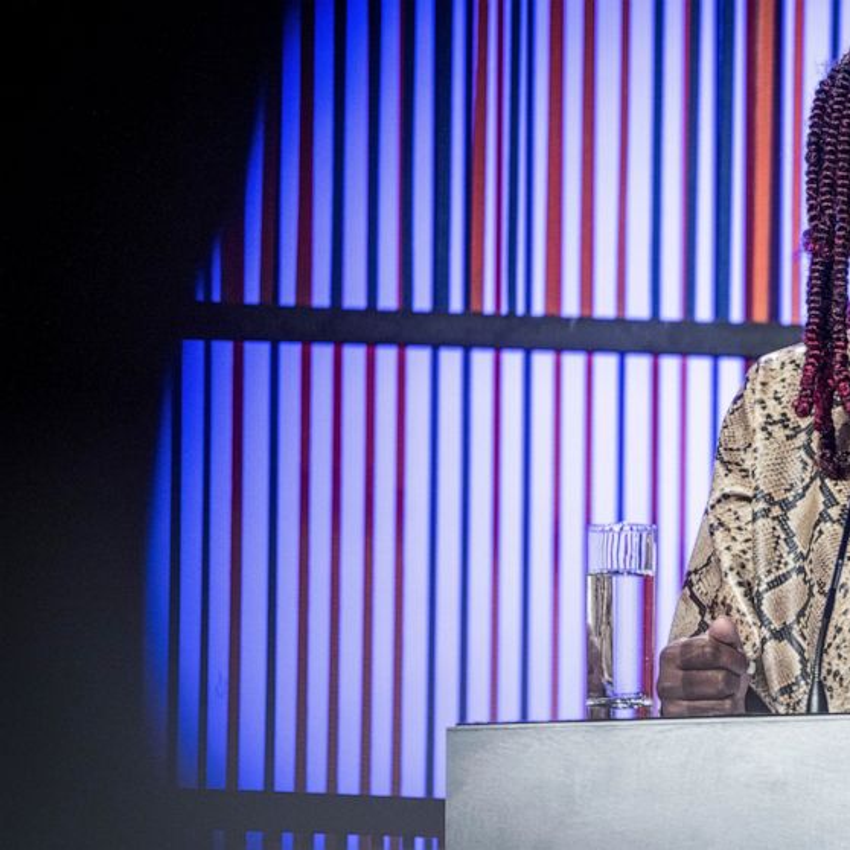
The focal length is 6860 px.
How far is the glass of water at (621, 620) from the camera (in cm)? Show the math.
Edges: (623, 522), (620, 716)
Physical size ≈ 14.7 cm
Size in pixels = √((623 - 620)² + (716 - 522)²) = 194 px
Depth = focal length × physical size / size in pixels = 6860 × 14.7 / 194 = 519.8 cm
